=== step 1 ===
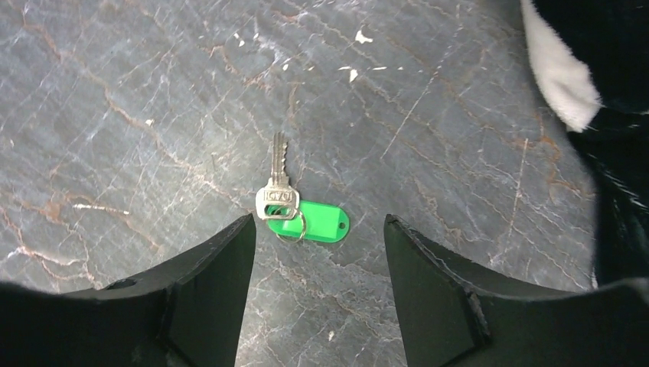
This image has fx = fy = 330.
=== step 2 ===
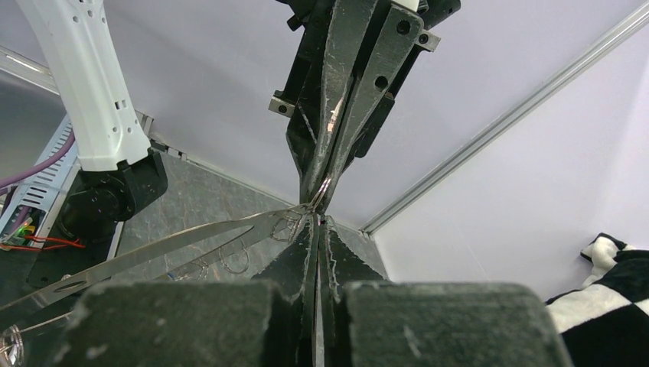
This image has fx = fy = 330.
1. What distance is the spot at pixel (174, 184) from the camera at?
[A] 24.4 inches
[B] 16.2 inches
[A] 24.4 inches
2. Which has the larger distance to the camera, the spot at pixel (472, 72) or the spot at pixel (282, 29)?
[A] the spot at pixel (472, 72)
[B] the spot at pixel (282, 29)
[A] the spot at pixel (472, 72)
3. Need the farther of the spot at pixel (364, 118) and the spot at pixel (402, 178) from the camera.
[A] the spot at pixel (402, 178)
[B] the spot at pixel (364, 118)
[A] the spot at pixel (402, 178)
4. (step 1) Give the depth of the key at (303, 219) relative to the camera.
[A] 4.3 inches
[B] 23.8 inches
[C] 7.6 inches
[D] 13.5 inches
[C] 7.6 inches
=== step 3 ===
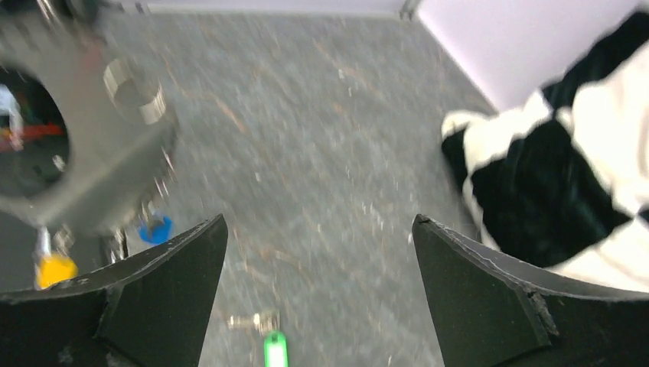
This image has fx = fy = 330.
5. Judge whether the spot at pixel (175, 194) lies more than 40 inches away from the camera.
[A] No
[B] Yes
[A] No
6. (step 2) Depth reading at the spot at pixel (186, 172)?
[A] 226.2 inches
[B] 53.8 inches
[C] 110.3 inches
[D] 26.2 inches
[D] 26.2 inches
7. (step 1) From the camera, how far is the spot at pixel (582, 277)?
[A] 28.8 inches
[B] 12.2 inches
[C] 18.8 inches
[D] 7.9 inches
[D] 7.9 inches
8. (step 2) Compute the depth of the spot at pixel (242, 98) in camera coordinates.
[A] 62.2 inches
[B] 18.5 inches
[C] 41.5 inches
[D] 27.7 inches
[D] 27.7 inches
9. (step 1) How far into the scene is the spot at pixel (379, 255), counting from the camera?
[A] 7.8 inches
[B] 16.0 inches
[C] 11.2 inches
[A] 7.8 inches
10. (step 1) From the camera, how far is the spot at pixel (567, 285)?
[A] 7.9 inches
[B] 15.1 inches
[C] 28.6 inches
[A] 7.9 inches
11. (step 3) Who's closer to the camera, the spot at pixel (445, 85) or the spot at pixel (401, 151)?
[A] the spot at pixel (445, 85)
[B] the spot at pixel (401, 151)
[B] the spot at pixel (401, 151)
